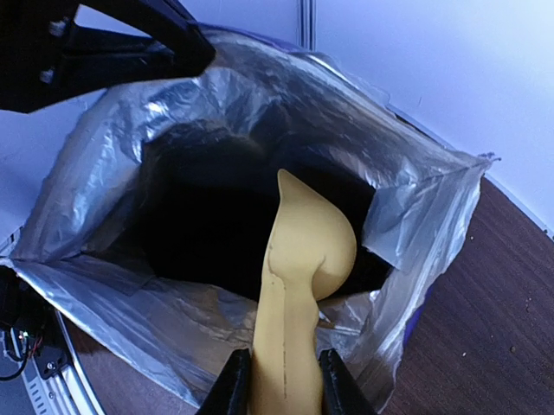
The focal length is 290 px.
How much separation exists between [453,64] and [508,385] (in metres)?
0.513

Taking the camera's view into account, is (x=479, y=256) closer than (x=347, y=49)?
Yes

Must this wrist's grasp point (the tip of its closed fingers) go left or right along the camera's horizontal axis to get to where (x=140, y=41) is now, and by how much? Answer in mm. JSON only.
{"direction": "left", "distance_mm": 58}

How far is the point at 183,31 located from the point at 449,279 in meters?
0.418

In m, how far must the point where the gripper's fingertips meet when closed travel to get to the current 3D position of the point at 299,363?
0.018

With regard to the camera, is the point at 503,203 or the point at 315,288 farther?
the point at 503,203

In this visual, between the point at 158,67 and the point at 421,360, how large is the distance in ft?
1.281

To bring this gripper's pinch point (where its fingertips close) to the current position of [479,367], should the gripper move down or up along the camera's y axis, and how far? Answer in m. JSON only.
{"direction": "down", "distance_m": 0.160}

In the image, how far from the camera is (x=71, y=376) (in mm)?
294

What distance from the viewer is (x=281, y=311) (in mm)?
94

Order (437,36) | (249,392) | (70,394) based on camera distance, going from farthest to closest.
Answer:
(437,36)
(70,394)
(249,392)

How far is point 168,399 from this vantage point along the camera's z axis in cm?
29.0

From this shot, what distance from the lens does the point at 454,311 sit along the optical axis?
0.333 metres

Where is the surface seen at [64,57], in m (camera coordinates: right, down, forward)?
(-0.073, -0.050, 0.072)

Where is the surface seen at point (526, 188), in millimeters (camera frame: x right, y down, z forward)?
(453, -31, 411)

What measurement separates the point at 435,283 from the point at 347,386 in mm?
358

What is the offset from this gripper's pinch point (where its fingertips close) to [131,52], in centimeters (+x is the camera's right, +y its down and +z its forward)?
(-5.9, -11.3, 0.0)

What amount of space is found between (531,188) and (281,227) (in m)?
0.537

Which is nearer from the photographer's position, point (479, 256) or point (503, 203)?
point (479, 256)

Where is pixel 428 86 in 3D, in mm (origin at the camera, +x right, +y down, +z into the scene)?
(280, -227, 479)

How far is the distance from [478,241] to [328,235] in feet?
1.264

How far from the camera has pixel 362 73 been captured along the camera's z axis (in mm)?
594

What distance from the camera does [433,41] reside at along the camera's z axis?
1.356 ft

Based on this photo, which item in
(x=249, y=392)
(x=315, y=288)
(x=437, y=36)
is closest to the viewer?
(x=249, y=392)

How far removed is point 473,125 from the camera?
1.471ft

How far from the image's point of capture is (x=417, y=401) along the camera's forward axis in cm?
27.5

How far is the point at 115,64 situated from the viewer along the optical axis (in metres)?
0.088
